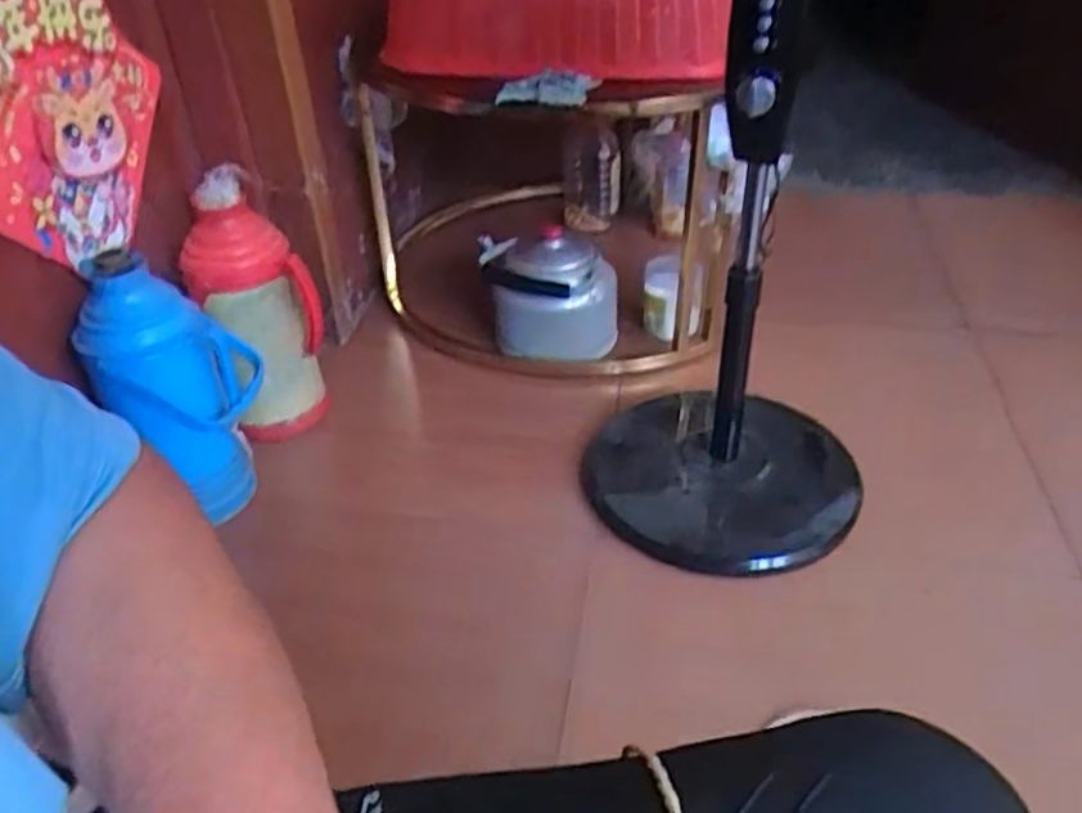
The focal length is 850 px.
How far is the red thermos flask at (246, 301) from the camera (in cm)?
119.9
